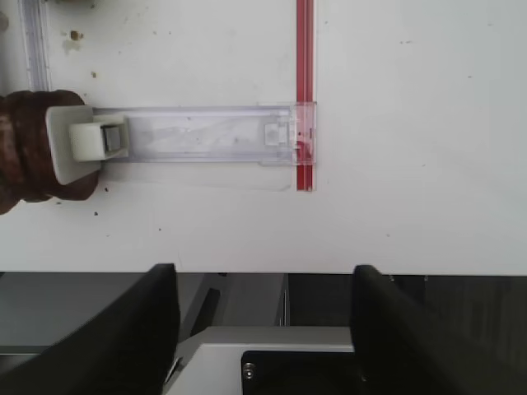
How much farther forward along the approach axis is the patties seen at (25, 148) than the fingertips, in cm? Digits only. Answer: 9.7
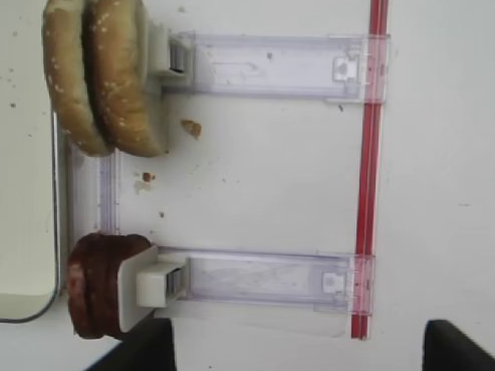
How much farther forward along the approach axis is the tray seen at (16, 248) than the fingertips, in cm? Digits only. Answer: 19.5
